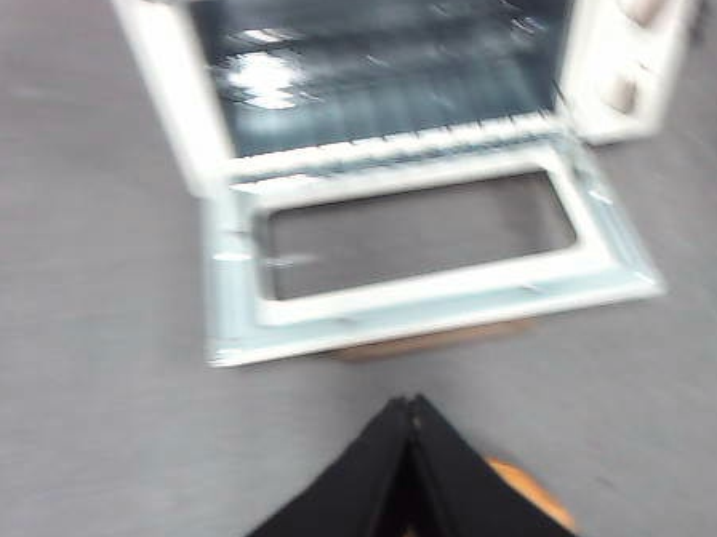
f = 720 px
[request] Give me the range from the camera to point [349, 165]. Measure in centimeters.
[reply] That's 55.5 cm.
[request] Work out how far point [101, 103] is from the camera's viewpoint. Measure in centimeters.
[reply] I'd say 67.7 cm.
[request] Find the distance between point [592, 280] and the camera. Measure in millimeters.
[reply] Around 463 mm.
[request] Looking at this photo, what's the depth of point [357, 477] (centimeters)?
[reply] Its depth is about 9.8 cm.
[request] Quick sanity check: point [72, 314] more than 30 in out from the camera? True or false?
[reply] False.
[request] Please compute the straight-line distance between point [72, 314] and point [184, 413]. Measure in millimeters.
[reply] It comes to 123 mm.
